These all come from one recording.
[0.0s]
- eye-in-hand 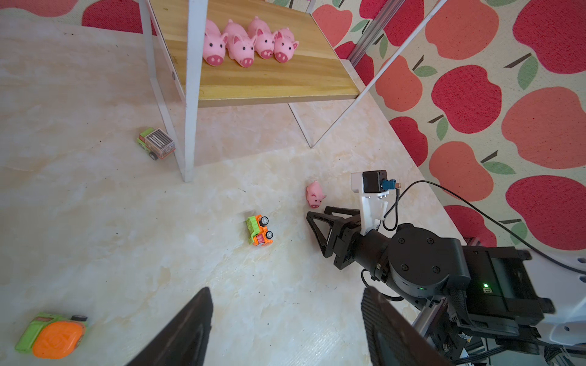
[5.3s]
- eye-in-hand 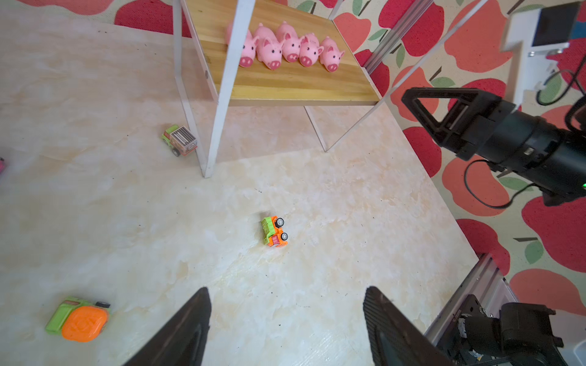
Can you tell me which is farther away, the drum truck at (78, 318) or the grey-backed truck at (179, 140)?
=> The grey-backed truck.
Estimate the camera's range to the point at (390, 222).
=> 49.4 cm.
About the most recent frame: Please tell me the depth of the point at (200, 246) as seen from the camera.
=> 29.2 cm.
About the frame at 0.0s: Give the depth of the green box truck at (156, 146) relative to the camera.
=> 29.5 cm.
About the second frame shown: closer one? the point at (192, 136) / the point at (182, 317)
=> The point at (182, 317).
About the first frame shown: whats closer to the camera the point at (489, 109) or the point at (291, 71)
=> The point at (291, 71).
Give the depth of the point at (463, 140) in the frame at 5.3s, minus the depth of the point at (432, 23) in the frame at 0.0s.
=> -37.7 cm.
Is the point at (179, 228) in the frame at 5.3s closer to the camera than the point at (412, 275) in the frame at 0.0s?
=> No.
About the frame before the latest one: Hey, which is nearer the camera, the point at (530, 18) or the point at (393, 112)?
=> The point at (530, 18).
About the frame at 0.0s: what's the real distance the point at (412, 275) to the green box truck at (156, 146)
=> 35.6 cm.
